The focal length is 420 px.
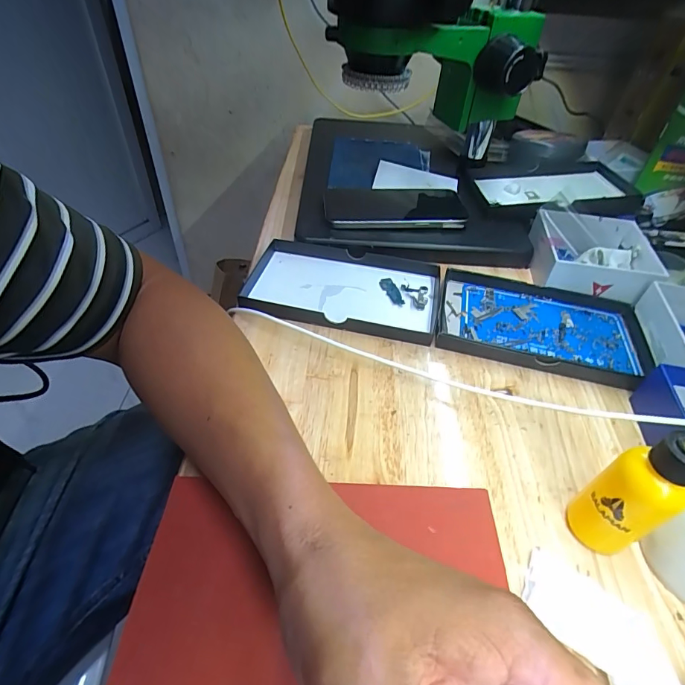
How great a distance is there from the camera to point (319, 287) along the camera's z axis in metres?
0.410

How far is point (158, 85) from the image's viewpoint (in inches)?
35.26

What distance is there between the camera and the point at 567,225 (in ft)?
1.459

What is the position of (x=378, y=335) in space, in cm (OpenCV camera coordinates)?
(3.1, -0.6, 36.3)

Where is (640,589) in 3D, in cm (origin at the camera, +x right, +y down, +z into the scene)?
(16.8, 13.9, 23.6)

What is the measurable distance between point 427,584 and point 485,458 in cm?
16.3

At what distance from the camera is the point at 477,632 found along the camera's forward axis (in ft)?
0.402

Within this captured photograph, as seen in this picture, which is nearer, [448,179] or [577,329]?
[577,329]

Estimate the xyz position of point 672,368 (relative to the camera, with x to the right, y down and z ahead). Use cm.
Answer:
(24.0, 1.9, 30.4)

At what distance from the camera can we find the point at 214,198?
1003mm

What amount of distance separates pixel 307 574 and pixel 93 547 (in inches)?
13.69

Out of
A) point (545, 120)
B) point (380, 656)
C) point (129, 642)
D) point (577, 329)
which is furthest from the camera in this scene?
point (545, 120)

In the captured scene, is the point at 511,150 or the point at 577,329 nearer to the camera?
the point at 577,329

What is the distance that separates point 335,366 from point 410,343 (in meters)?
0.071

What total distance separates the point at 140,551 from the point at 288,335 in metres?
0.259

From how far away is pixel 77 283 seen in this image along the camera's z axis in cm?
27.1

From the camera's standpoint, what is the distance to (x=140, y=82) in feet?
2.961

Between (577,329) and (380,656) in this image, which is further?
(577,329)

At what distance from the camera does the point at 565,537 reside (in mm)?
252

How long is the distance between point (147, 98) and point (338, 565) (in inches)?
42.54

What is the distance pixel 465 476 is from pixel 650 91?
0.618 m

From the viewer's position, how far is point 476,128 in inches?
20.34

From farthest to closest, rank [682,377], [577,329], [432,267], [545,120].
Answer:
[545,120]
[432,267]
[577,329]
[682,377]
